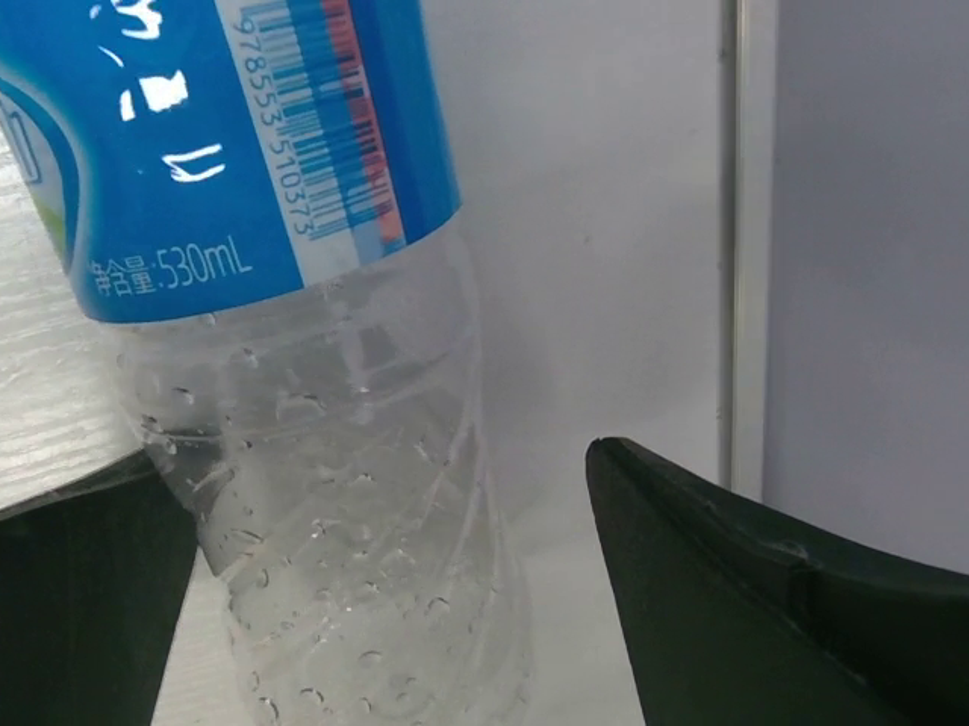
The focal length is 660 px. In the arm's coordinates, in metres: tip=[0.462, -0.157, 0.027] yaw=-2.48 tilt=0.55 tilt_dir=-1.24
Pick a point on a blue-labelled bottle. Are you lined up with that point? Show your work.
Blue-labelled bottle: at (223, 127)
Going straight down, the gripper lands at: (397, 440)
Gap right in the picture ≈ -0.029 m
Gap up in the picture ≈ 0.068 m
Picture right, in the arm's axes = (cos(yaw), sin(yaw)) = (cos(-2.48), sin(-2.48)) = (-0.789, -0.614)
Picture up, in the arm's axes = (-sin(yaw), cos(yaw)) = (0.614, -0.789)
Move = gap right · picture right + gap up · picture up = -0.029 · (-0.789, -0.614) + 0.068 · (0.614, -0.789) = (0.065, -0.036) m
New position = tip + move = (0.462, -0.157) + (0.065, -0.036) = (0.527, -0.193) m
Length of the move = √(0.065² + (-0.036)²) = 0.074 m
Lined up (within 0.02 m)? 0.074 ≥ 0.02, so no
